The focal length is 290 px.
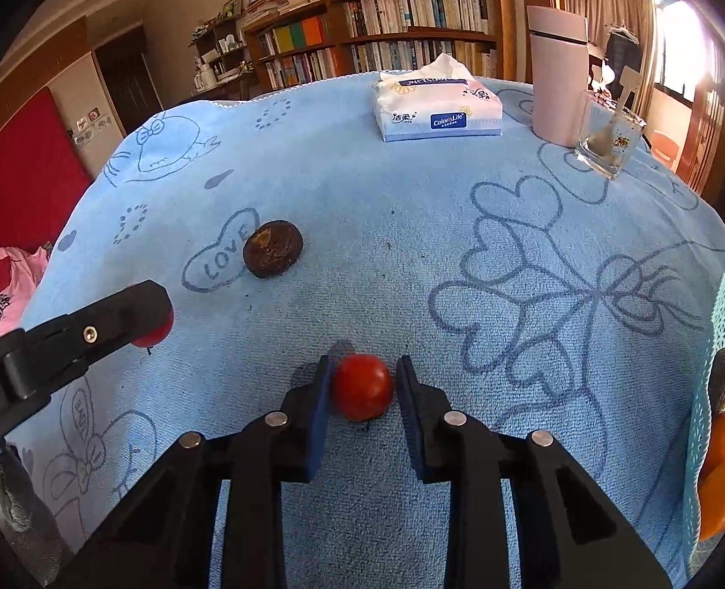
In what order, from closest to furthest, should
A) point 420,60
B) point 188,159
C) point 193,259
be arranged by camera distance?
point 193,259, point 188,159, point 420,60

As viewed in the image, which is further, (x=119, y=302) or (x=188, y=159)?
(x=188, y=159)

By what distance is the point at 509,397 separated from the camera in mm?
108

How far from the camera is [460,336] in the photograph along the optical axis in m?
0.13

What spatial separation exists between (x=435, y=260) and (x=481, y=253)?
28 mm

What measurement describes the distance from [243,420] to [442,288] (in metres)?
0.12

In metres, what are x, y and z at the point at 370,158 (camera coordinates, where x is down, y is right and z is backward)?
(-0.118, 0.007, -0.231)

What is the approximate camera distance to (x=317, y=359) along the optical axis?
13.5 cm

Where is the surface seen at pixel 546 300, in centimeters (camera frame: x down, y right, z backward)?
(0.3, 9.8, -13.1)

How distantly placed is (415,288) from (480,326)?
4.0 cm

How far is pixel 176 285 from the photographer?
181mm

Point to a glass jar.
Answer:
(609,141)

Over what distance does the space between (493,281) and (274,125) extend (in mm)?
339

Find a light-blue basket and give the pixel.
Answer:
[722,407]

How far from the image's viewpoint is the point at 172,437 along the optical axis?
117 mm

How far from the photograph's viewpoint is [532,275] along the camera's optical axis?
0.14 m

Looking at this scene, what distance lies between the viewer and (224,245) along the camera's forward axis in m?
0.20

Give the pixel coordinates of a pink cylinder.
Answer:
[556, 75]

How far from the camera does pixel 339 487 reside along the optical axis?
9.9cm

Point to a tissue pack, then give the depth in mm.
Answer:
(437, 110), 221 mm

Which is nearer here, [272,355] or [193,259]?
[272,355]
